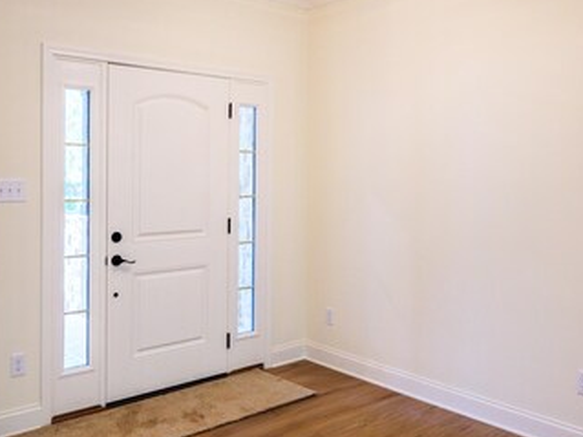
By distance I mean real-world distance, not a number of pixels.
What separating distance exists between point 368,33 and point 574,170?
1.66m

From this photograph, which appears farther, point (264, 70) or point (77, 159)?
point (264, 70)

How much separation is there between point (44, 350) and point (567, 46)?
3335mm

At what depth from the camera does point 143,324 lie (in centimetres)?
372

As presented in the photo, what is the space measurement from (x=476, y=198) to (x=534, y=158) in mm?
410

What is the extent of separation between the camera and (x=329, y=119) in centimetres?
452

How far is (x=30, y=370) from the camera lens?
10.4 ft

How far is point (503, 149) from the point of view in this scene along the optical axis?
362cm

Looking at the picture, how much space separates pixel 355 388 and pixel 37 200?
2.48 m

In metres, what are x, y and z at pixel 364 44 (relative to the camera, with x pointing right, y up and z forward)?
(0.50, 1.25, 4.25)

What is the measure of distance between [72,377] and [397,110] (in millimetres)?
2719

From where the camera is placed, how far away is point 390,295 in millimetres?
4199

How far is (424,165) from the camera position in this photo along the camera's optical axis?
397cm

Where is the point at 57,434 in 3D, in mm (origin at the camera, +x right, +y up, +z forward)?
(-1303, -1196, 3153)

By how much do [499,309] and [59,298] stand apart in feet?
8.49

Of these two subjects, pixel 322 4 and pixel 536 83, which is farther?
pixel 322 4

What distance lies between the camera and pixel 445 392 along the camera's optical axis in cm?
394

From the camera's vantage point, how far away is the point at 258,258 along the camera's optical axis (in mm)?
4408

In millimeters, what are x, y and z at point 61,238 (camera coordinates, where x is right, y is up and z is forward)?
(-1340, -118, 3254)

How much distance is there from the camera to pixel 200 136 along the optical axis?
156 inches

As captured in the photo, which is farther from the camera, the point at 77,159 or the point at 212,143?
the point at 212,143
